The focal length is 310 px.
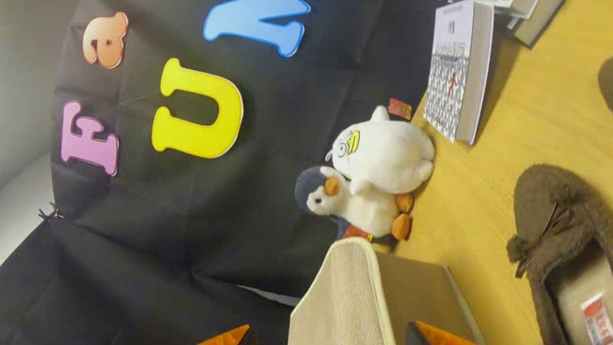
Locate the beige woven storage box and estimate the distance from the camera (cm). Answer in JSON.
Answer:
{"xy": [420, 286], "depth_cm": 29.9}

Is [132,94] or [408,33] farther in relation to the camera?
[132,94]

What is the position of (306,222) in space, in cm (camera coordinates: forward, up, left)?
(99.9, -19.0, 0.0)

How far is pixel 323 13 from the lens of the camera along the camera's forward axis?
73.0 cm

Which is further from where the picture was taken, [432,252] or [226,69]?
[226,69]

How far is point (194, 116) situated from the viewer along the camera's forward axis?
898 mm

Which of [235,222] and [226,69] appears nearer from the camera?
[226,69]

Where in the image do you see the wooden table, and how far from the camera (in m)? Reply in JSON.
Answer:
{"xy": [565, 94], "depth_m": 0.244}

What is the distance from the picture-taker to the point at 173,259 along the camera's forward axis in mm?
1117

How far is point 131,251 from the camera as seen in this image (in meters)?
1.063

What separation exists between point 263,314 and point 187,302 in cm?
28.2

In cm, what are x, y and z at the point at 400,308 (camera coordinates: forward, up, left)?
(25.5, -14.6, -8.9)

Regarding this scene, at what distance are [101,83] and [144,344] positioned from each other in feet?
3.307

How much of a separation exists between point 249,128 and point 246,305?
70.4 cm

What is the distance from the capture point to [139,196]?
1033 millimetres

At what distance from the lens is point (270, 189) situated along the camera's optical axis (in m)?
0.966

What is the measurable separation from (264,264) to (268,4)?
99.6cm

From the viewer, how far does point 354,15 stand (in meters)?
0.721

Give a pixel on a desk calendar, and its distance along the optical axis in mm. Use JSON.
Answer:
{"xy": [462, 70], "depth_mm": 382}

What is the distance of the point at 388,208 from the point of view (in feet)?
1.778
